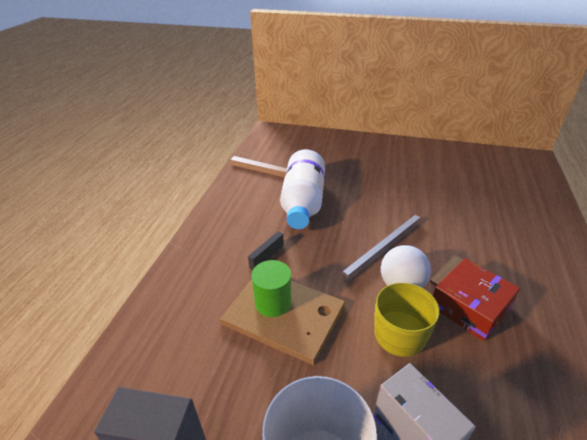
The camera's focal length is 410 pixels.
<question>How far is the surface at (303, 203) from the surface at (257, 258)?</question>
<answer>About 10.1 cm</answer>
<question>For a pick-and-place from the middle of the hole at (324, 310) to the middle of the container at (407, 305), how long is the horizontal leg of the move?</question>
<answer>About 8.6 cm</answer>
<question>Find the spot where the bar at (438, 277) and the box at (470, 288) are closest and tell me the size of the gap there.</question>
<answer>About 0.7 cm</answer>
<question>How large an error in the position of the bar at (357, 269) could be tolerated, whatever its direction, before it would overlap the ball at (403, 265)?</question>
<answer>About 2.6 cm</answer>
